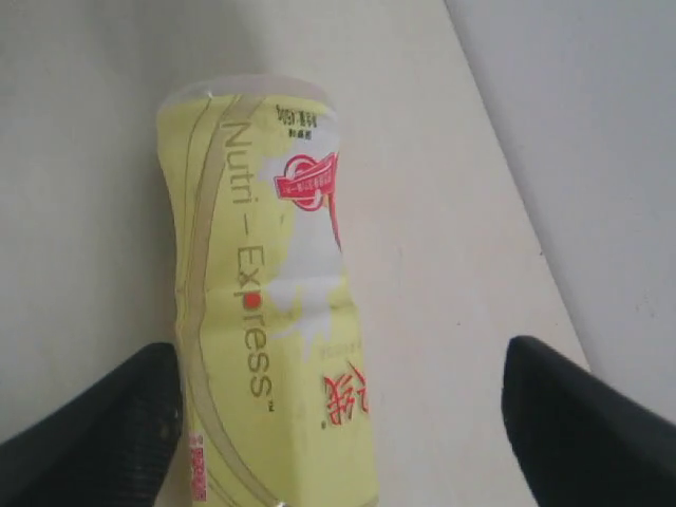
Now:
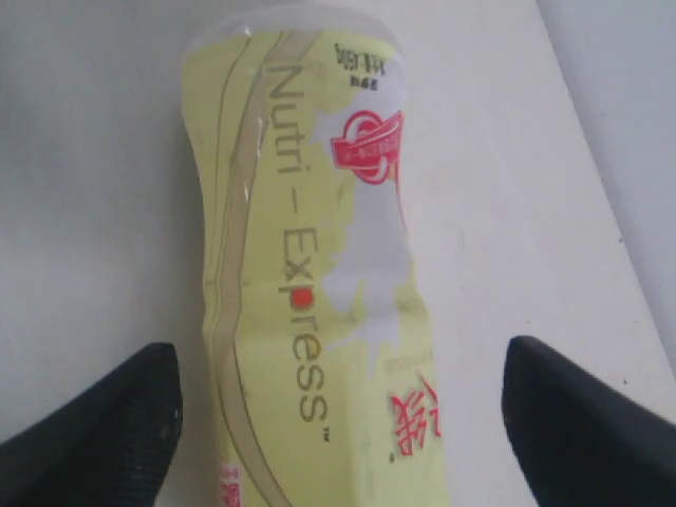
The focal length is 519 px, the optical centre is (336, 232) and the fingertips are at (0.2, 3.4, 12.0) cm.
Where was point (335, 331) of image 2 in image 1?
[278, 326]
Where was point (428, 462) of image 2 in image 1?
[355, 430]
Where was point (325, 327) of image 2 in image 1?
[270, 323]
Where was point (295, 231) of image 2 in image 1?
[246, 249]
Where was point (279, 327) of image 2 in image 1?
[234, 323]
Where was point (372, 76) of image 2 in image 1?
[306, 128]
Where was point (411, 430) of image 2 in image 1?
[340, 404]
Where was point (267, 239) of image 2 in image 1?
[225, 254]
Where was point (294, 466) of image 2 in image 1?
[245, 431]
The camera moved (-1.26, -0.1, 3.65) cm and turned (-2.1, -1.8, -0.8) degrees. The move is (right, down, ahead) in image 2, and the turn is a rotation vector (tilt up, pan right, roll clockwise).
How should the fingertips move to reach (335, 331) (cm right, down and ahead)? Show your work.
Match in image 1: (278, 326)
Lens distortion: small
Corrected for the turn = (278, 326) rotated by (2.1, 1.8, 0.8) degrees = (294, 306)
Shift in x = 294 - 335 = -41 px
Pixels from centre = 294 - 336 = -42 px
Depth = (focal length * move right - pixels from centre * move ahead) / shift = (519 * (-1.26) - (-42) * 3.65) / (-41) = (-653.94 - (-153.3)) / (-41) = -500.64 / (-41) = 12.2 cm
Right of the camera = (x - centre x) * depth / focal length = (335 - 336) * 12.2 / 519 = 0.0 cm
Down from the camera = (y - centre y) * depth / focal length = (331 - 232) * 12.2 / 519 = 2.3 cm
Offset = (right, down, depth) - fingertips = (0.0, 2.3, 12.2) - (0.2, 3.4, 12.0) = (-0.2, -1.1, 0.2) cm
Is that point where the fingertips would close? maybe
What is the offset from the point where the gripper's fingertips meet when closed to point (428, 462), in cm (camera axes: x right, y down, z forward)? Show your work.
Match in image 1: (355, 430)
Lens distortion: small
Corrected for the turn = (355, 430) rotated by (2.1, 1.8, 0.8) degrees = (368, 409)
Shift in x = 368 - 428 = -60 px
Pixels from centre = 368 - 336 = 32 px
Depth = (focal length * move right - pixels from centre * move ahead) / shift = (519 * (-1.26) - 32 * 3.65) / (-60) = (-653.94 - 116.8) / (-60) = -770.74 / (-60) = 12.8 cm
Right of the camera = (x - centre x) * depth / focal length = (428 - 336) * 12.8 / 519 = 2.3 cm
Down from the camera = (y - centre y) * depth / focal length = (462 - 232) * 12.8 / 519 = 5.7 cm
Offset = (right, down, depth) - fingertips = (2.3, 5.7, 12.8) - (0.2, 3.4, 12.0) = (2.1, 2.3, 0.8) cm
Is that point where the fingertips would close? no
